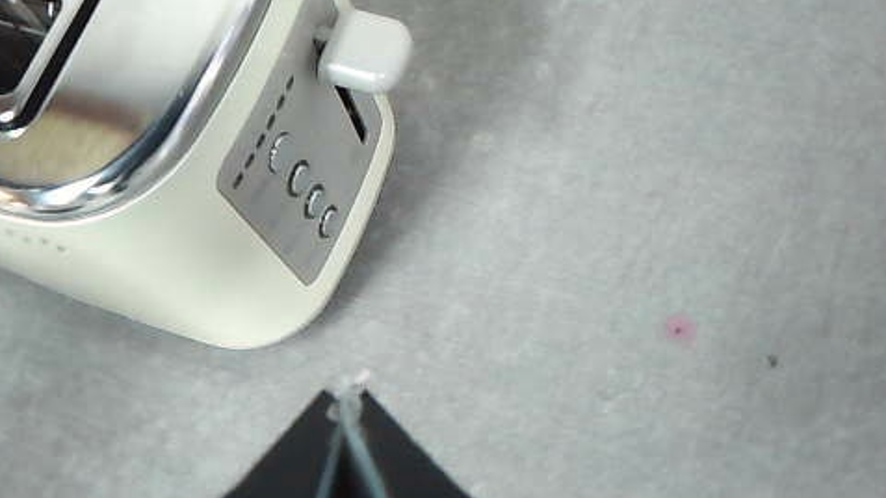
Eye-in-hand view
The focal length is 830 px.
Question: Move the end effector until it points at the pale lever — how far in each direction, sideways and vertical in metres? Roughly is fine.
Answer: 0.00 m right, 0.03 m up

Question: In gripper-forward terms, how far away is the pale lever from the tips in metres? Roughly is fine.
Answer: 0.18 m

